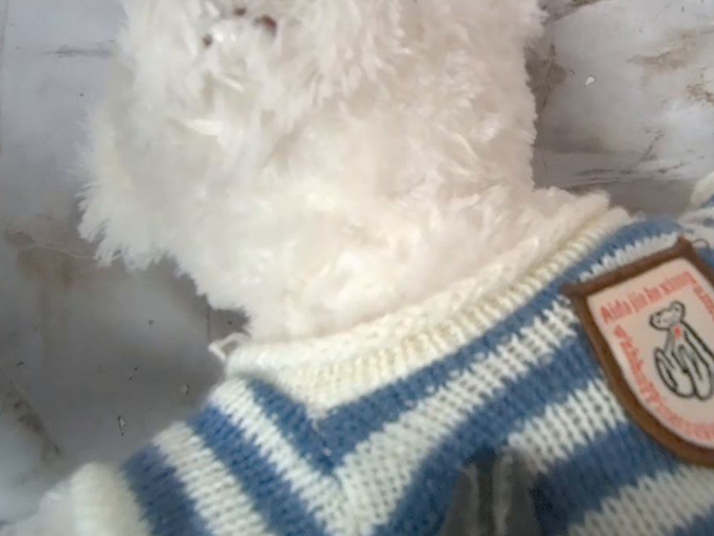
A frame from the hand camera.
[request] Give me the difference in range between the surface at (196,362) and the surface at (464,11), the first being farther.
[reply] 8.4 centimeters
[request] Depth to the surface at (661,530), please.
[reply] 8.7 centimeters
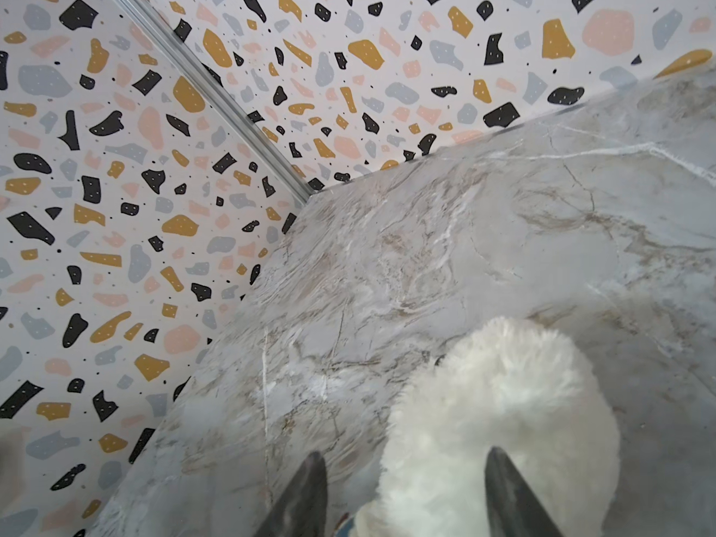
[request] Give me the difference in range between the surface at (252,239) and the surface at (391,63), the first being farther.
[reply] 27.8 centimeters
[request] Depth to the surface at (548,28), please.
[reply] 45.0 centimeters
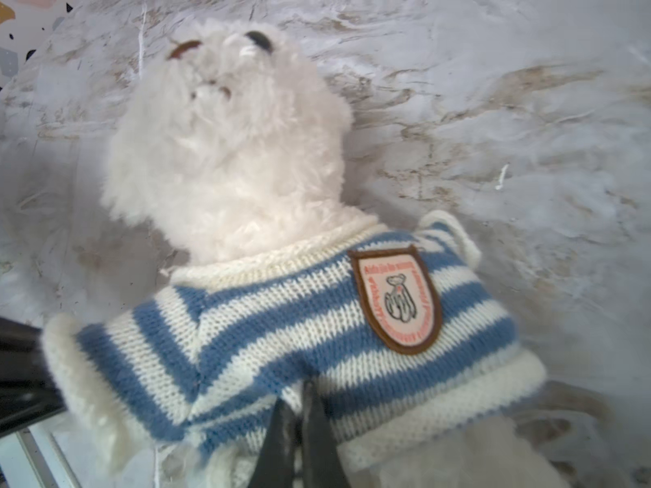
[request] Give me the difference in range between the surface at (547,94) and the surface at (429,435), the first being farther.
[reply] 11.5 centimeters
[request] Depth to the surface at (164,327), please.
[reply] 8.9 centimeters
